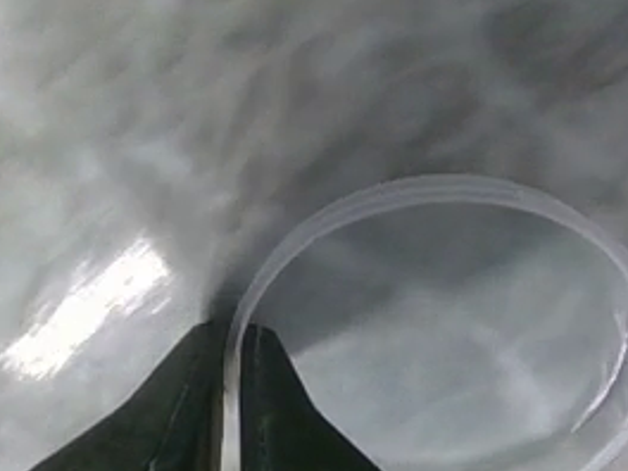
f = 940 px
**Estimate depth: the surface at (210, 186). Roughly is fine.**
5 inches

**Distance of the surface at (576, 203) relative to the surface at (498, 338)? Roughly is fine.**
1 inch

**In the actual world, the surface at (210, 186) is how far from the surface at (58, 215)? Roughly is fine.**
1 inch

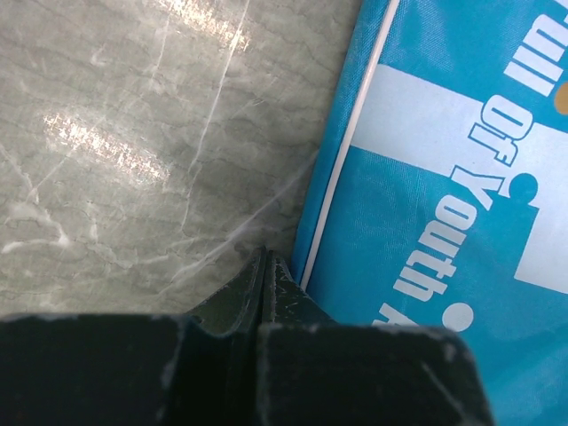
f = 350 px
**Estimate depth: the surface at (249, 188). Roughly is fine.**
6 inches

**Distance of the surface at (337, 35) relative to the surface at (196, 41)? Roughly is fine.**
2 inches

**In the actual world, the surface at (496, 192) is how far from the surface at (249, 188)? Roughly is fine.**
4 inches

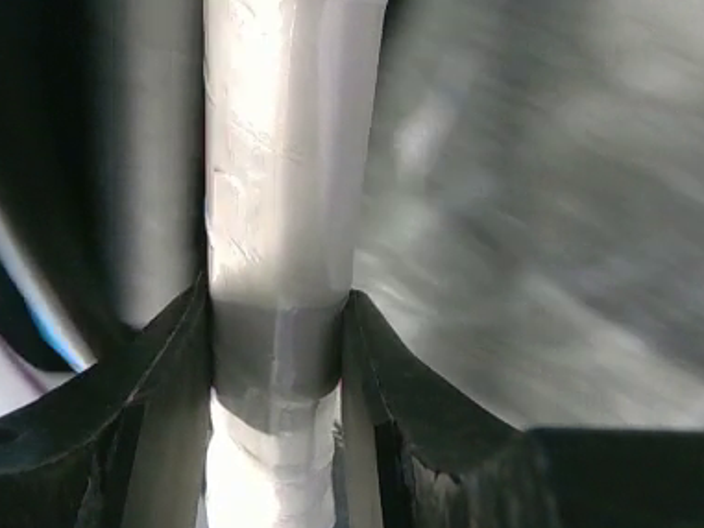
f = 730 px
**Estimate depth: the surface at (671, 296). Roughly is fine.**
6 inches

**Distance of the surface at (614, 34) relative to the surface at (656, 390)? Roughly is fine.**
3 inches

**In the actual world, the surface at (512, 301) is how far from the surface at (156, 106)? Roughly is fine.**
4 inches

